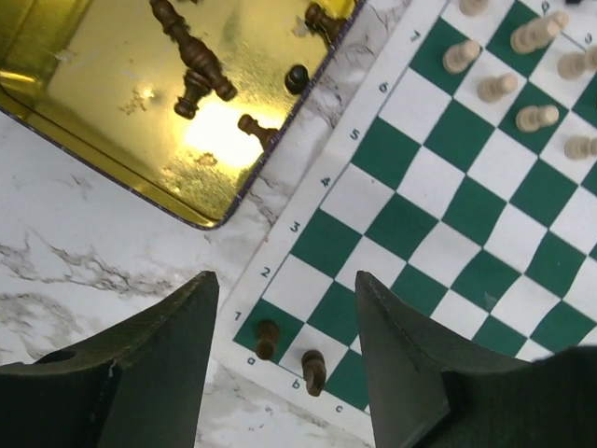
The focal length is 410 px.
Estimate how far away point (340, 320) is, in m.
0.287
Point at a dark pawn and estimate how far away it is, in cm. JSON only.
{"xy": [195, 81], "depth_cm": 24.0}
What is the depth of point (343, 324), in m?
0.287
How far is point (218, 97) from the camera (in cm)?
25.6
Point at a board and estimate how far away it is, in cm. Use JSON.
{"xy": [445, 201], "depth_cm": 27.7}
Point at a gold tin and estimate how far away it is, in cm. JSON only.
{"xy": [72, 63], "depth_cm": 24.7}
